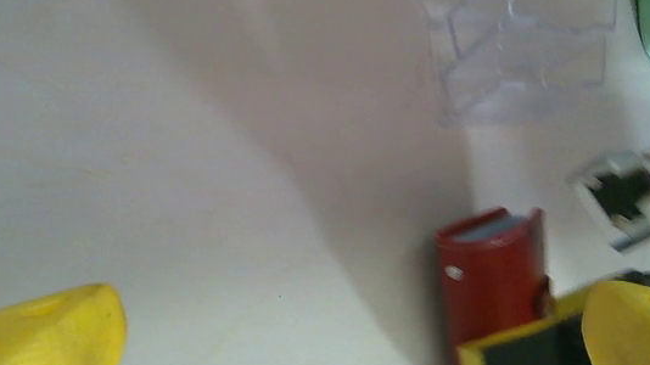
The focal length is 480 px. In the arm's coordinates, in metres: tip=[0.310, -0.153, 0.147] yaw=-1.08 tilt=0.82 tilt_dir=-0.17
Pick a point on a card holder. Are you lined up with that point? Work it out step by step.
Card holder: at (491, 264)
Where the gripper would land if it went straight down: (182, 257)
Gap right in the picture ≈ 0.138 m
Gap up in the picture ≈ -0.008 m
Picture right, in the arm's axes = (cos(yaw), sin(yaw)) = (cos(-1.08), sin(-1.08)) = (0.471, -0.882)
Picture up, in the arm's axes = (-sin(yaw), cos(yaw)) = (0.882, 0.471)
Move = gap right × picture right + gap up × picture up = 0.138 × (0.471, -0.882) + (-0.008) × (0.882, 0.471) = (0.058, -0.125) m
Target = tip + move = (0.310, -0.153) + (0.058, -0.125) = (0.368, -0.278) m
Length of the move = √(0.058² + (-0.125)²) = 0.138 m
Lined up (within 0.02 m)? 0.138 ≥ 0.02, so no
